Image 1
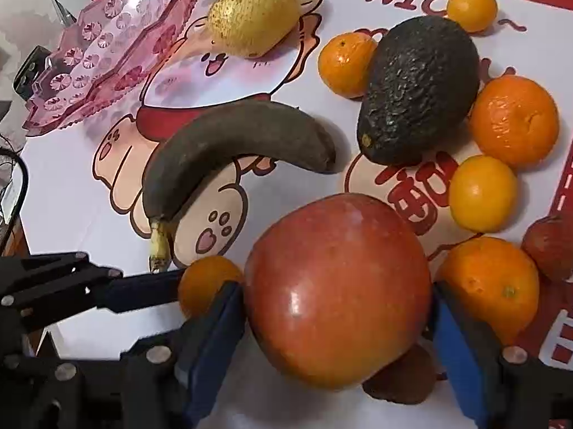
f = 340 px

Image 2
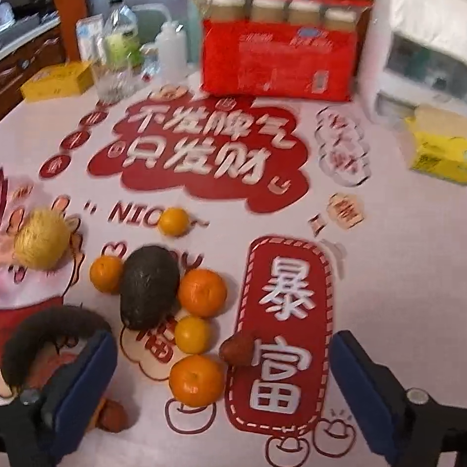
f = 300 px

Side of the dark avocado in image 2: left.
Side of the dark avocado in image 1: right.
